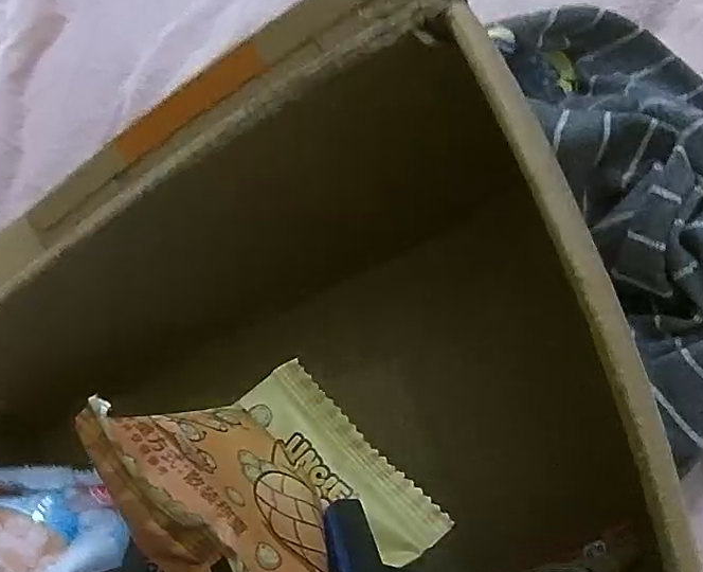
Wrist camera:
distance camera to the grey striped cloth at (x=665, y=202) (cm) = 18.8
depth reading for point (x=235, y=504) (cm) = 9.5
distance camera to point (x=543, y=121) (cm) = 20.7
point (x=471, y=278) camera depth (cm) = 21.5
